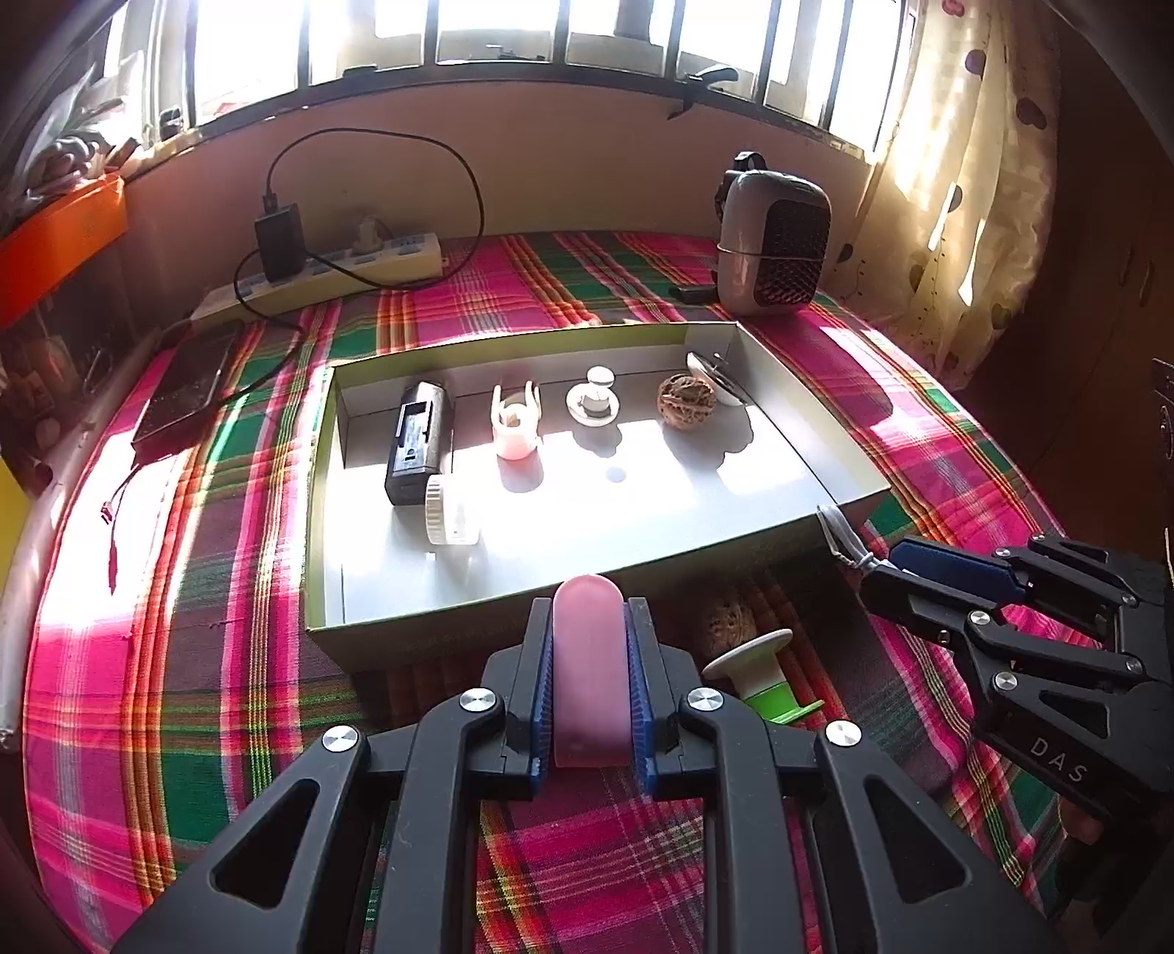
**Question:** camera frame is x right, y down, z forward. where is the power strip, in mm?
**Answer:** -155, -215, 340

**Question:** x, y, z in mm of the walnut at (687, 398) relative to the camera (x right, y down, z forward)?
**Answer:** 51, -50, 222

